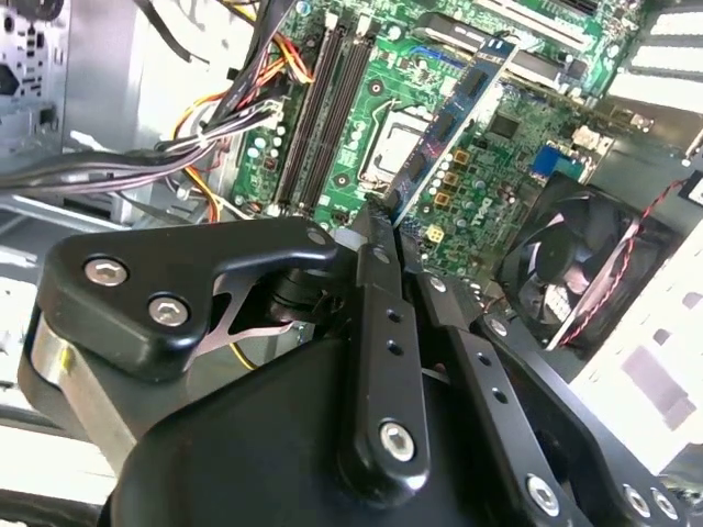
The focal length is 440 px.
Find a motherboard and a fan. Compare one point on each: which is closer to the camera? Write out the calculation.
Motherboard: at (389, 59), depth ≈ 31.1 cm
Fan: at (562, 264), depth ≈ 27.0 cm
Depths: 27.0 < 31.1
Closer: fan
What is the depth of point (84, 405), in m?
0.072
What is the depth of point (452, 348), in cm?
9.3
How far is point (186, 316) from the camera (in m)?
0.072
